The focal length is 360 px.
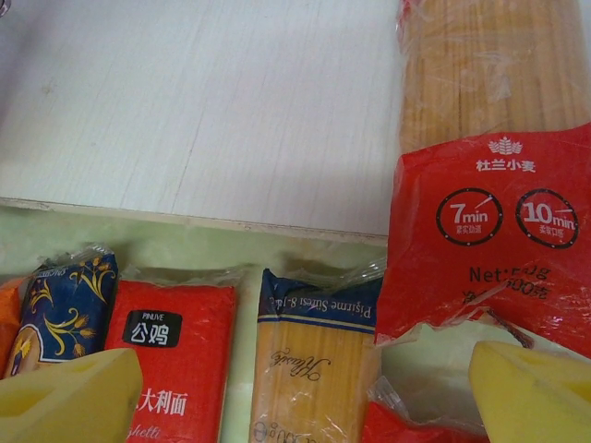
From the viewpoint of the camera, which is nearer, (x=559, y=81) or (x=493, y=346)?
(x=493, y=346)

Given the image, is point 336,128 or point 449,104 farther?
point 336,128

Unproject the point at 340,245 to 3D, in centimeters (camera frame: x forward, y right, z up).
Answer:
(23.5, 2.7, -1.5)

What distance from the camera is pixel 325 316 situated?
0.190 metres

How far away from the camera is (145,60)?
247mm

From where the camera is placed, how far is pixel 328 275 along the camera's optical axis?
0.228m

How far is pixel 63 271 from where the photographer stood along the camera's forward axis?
0.779 ft

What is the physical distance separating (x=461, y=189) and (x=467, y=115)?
32 mm

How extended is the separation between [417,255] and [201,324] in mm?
137

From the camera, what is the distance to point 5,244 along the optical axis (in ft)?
1.001

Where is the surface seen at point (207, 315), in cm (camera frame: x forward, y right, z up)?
(21.3, -5.4, -5.5)

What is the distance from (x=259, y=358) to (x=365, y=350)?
0.060 meters

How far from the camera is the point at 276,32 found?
0.227 metres

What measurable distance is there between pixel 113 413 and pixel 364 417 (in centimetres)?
12.5

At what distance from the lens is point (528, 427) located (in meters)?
0.071

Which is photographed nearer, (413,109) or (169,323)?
(413,109)

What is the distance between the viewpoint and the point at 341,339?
184mm
